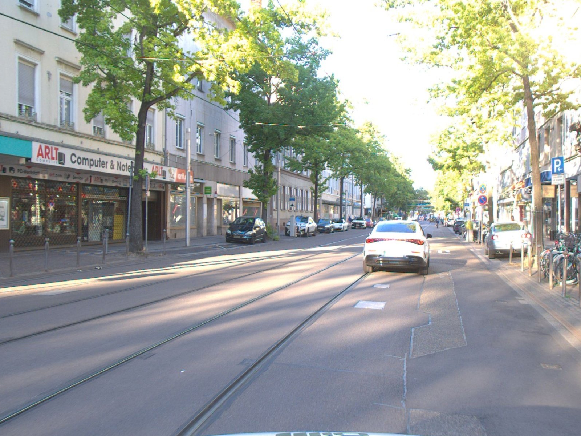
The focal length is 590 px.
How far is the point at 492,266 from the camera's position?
64.1ft

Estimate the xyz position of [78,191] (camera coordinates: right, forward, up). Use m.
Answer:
(-9.65, 26.74, 1.15)

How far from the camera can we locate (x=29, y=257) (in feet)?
67.6

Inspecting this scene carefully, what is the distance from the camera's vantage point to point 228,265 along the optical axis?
19.1 meters

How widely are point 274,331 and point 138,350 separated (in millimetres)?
1883

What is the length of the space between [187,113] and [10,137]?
1955 centimetres

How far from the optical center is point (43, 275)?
15972 millimetres

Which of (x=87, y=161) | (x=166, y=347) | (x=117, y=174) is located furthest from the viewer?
(x=117, y=174)

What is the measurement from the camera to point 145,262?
2092 cm

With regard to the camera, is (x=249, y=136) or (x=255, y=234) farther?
(x=249, y=136)

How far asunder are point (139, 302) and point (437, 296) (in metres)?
5.88

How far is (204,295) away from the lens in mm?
11398

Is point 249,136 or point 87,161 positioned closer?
point 87,161

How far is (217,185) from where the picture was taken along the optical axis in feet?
143

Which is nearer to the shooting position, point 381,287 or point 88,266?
point 381,287

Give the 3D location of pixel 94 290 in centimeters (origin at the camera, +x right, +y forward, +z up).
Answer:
(-411, 1236, -146)

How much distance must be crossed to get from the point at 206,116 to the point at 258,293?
31038mm

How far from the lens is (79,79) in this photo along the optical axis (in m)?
21.7

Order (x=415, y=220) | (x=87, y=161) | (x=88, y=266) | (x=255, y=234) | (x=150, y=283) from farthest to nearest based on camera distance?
(x=255, y=234) > (x=87, y=161) > (x=88, y=266) > (x=415, y=220) > (x=150, y=283)

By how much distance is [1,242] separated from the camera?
21833 mm

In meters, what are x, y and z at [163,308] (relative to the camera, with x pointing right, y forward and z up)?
(-2.13, 9.83, -1.44)

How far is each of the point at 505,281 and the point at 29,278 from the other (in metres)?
12.4

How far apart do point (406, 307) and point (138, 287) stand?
241 inches
